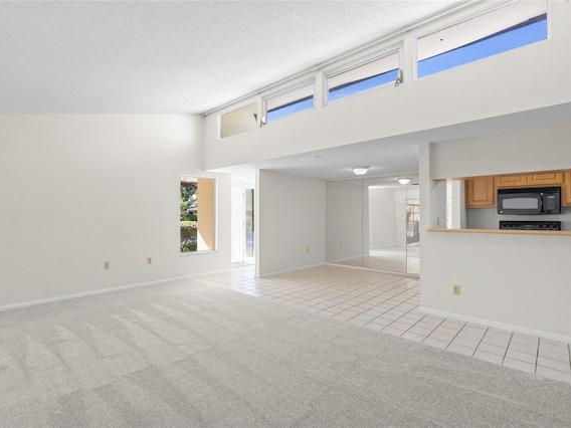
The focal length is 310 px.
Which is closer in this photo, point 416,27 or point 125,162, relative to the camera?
point 416,27

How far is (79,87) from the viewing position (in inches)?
136

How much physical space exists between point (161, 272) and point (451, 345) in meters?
4.81

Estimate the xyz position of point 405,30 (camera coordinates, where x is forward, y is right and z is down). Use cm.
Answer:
(343, 133, -204)

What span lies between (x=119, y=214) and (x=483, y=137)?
542cm

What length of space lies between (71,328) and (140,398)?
193 cm

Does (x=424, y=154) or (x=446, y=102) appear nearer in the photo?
(x=446, y=102)

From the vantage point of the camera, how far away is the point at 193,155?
6.24 meters

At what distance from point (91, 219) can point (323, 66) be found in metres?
4.27

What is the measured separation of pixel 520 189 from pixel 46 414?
5894 mm

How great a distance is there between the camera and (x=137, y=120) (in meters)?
5.44

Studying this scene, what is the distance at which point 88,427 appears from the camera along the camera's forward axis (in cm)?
178

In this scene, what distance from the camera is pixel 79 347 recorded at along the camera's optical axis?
290cm

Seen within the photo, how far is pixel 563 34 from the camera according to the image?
2.52m

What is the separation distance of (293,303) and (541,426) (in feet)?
9.43

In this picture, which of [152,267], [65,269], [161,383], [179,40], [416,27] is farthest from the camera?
[152,267]

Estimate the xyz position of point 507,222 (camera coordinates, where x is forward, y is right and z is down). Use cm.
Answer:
(488, 348, 13)

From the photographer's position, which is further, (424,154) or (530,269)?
(424,154)

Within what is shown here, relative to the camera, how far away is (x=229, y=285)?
17.9ft

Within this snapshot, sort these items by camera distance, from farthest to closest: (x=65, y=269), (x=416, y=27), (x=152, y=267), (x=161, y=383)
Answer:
(x=152, y=267), (x=65, y=269), (x=416, y=27), (x=161, y=383)

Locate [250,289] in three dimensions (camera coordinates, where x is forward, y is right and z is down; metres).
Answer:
(5.15, -0.59, 1.28)

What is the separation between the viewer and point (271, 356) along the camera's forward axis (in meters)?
2.72

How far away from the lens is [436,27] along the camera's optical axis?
10.7 ft
